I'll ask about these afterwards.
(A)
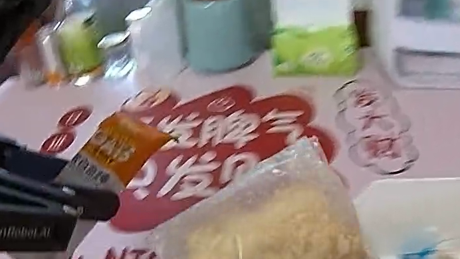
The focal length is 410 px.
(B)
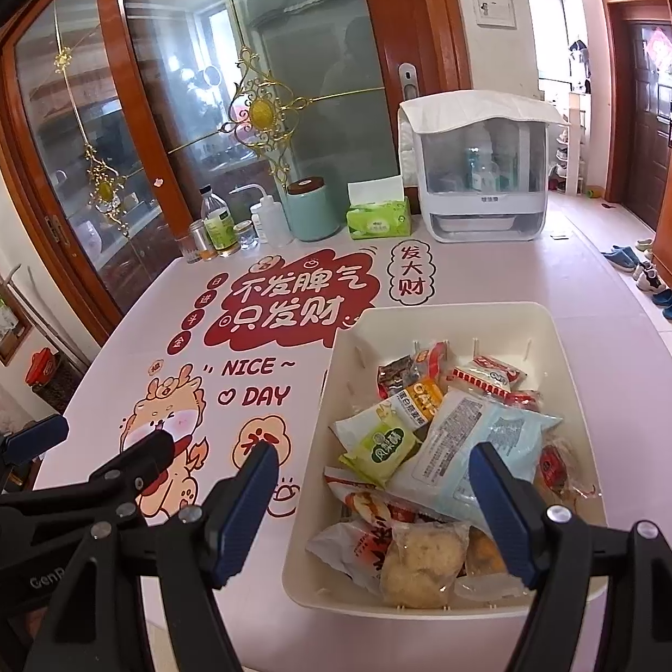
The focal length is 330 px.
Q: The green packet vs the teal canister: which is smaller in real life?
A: The green packet
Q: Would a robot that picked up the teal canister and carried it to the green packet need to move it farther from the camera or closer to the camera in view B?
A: Closer
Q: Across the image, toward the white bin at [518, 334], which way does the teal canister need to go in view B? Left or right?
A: Right
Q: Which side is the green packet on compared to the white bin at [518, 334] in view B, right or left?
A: Left
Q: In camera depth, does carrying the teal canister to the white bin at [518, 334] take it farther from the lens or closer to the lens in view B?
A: Closer
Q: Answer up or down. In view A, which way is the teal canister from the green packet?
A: Up
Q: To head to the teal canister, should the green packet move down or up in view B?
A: Up
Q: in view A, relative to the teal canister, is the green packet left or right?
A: Right
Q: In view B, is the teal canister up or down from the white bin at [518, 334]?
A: Up
